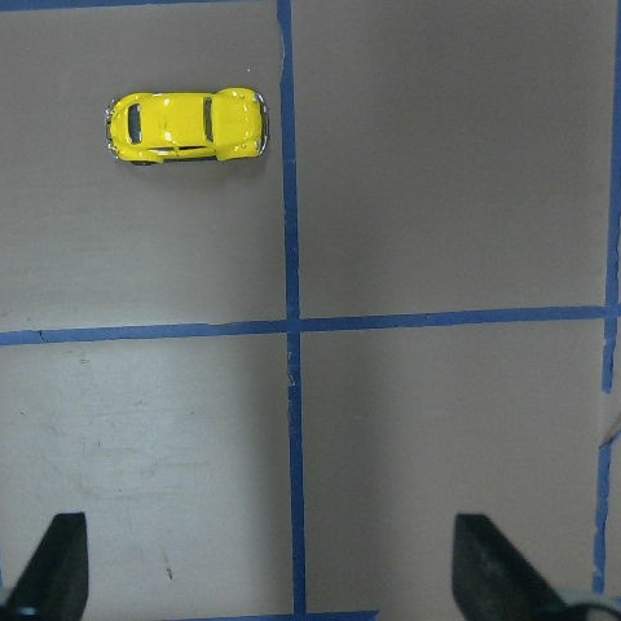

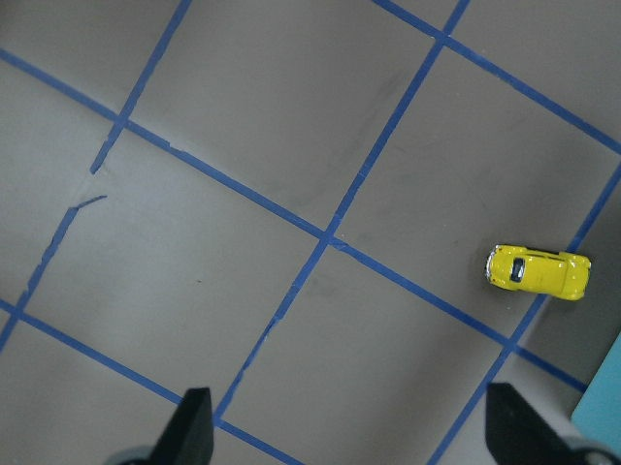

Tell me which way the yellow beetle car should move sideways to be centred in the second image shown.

left

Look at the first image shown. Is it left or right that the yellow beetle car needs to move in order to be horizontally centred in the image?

right

